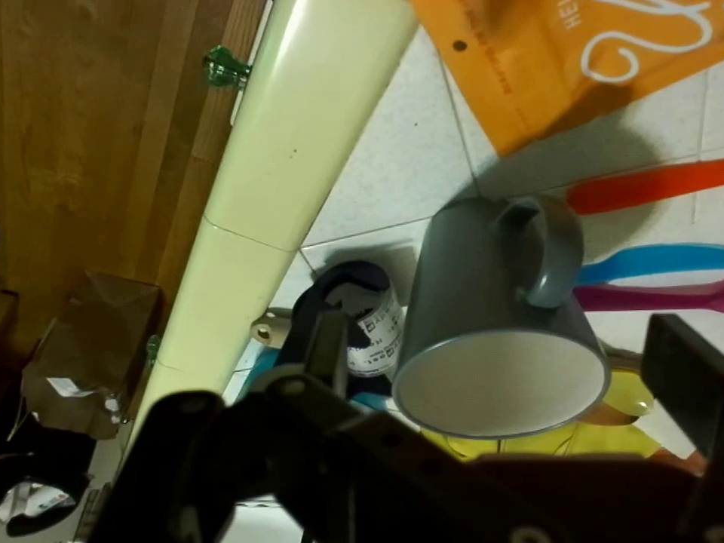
Is the spot at (700, 178) nearer to the camera than the spot at (78, 120), or the other way round? -> the spot at (700, 178)
Compute the depth of the spot at (284, 197) in camera coordinates. Report lengths in meters. A rough figure will do. -> approx. 0.29 m
How far back from the lens is the grey mug at (459, 294)? Report lengths in meters. A rough figure will do. -> approx. 0.24 m
How much distance separates the camera from the spot at (401, 109)? Report lengths in meters. A rough figure will do. -> approx. 0.26 m
Which of these two is further from the camera: the spot at (70, 192), the spot at (352, 44)? -> the spot at (70, 192)
Has the spot at (467, 124) got more than 0.6 m of space between it and the camera? -> no
Between the spot at (700, 178) and the grey mug at (459, 294), what's the distance? Report lengths in meters. A rough figure will do. -> approx. 0.15 m
What is the distance between the spot at (467, 124) and the spot at (78, 120), measured point to point? Report lengths in meters. A rough figure will do. -> approx. 1.36 m
